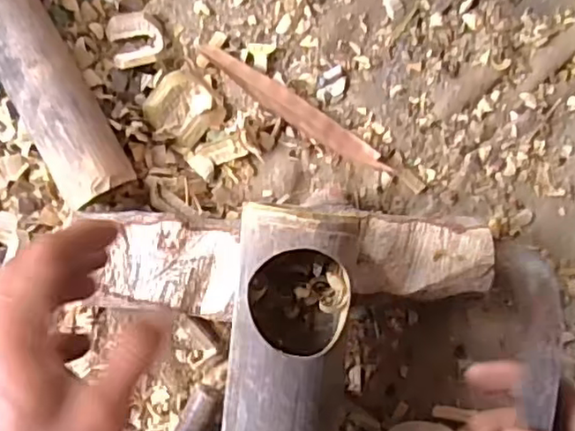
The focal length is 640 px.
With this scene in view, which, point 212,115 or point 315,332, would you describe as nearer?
point 315,332

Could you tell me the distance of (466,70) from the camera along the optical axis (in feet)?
1.91

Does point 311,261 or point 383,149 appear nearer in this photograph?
point 311,261

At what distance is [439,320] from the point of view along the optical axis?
561mm

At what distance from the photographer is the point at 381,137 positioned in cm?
56.6

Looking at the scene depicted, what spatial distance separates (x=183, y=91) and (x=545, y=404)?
349 millimetres

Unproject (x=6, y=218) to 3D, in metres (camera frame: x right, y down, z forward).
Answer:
(-0.227, 0.002, 0.505)

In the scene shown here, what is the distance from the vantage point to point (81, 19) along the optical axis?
52.2cm

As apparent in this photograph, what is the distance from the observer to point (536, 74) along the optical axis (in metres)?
0.59

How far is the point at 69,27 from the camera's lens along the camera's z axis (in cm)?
51.8

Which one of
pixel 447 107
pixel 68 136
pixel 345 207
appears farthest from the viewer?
pixel 447 107

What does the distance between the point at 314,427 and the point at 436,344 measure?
0.18m

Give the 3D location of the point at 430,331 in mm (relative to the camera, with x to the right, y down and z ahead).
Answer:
(123, 100, 562)

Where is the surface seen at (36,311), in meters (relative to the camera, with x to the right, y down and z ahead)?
(-0.107, 0.041, 0.269)

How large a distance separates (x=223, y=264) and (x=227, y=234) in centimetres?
2.4

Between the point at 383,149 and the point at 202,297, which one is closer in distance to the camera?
the point at 202,297

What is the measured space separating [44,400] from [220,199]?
0.30 metres

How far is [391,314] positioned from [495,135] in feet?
0.61

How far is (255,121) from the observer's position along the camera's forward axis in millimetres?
543

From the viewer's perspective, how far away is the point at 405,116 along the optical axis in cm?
56.9

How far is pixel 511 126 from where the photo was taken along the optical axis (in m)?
0.59

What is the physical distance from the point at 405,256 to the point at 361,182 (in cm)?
8.4

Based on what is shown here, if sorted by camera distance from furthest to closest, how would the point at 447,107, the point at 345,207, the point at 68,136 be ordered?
the point at 447,107 > the point at 345,207 > the point at 68,136
